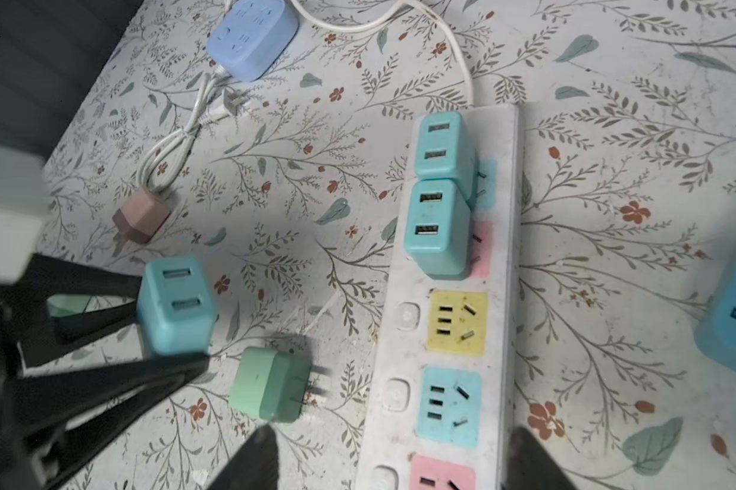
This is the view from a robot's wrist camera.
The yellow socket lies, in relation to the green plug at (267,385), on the right side of it in the image.
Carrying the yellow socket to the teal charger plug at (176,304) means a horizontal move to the left in the frame.
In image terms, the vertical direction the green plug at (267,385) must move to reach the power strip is up.
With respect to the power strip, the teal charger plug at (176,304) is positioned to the left in the frame.
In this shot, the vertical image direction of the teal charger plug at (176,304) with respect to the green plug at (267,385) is up.
